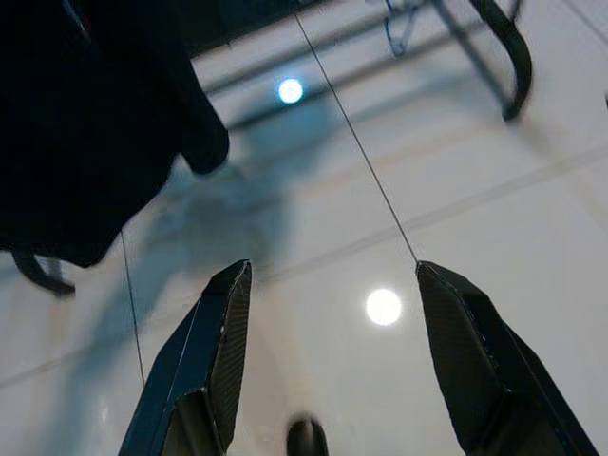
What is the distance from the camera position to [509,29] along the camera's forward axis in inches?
28.62

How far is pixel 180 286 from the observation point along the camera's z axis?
0.81 metres

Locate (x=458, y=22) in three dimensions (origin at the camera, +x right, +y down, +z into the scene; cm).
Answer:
(36.8, -48.0, 91.6)

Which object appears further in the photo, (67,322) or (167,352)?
(67,322)

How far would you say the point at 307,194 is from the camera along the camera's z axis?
823 millimetres

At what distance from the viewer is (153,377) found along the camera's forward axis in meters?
0.07

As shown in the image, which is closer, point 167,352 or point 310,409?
point 167,352

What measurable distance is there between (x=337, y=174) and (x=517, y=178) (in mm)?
360

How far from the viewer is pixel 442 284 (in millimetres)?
95

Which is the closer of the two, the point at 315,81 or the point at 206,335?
the point at 206,335

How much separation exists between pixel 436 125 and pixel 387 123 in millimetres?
104

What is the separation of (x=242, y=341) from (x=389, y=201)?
71.3 centimetres

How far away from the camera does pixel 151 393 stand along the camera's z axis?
68mm

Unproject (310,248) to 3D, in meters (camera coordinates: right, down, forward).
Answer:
(0.012, 0.050, 0.776)

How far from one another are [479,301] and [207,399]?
6.0 cm

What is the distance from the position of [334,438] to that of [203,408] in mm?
650

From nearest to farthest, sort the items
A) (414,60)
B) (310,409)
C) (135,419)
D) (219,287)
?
(135,419) < (219,287) < (310,409) < (414,60)

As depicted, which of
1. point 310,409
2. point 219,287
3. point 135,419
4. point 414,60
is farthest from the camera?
point 414,60

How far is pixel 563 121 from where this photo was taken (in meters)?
0.79

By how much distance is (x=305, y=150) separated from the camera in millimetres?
867

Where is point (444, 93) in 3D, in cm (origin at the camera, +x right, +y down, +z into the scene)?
(30.8, -28.6, 84.6)

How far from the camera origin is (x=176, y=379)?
6.9cm

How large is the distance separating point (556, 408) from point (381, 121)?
838 mm
